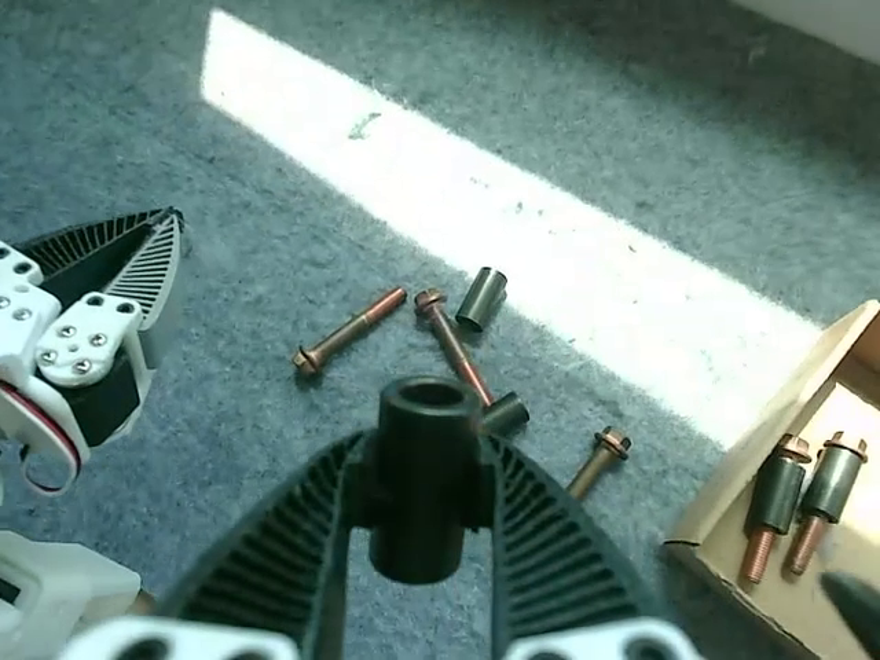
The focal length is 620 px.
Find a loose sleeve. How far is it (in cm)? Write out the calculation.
Location: (480, 297)
Edges: (469, 329), (498, 272)
Size in the image = sqrt((498 - 469)^2 + (329 - 272)^2) = 64 px
Actual size ≈ 3.7 cm
Distance = focal length * actual size / size in the image = 620 * 3.7 / 64 = 35.8 cm
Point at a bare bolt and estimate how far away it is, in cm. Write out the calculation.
Location: (347, 332)
Edges: (297, 369), (397, 288)
Size in the image = sqrt((397 - 297)^2 + (369 - 288)^2) = 129 px
Actual size ≈ 7.3 cm
Distance = focal length * actual size / size in the image = 620 * 7.3 / 129 = 35.1 cm
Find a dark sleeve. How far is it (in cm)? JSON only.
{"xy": [418, 481], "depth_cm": 11.2}
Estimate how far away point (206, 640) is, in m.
0.07
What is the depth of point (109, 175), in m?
0.40
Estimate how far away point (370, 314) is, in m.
0.35
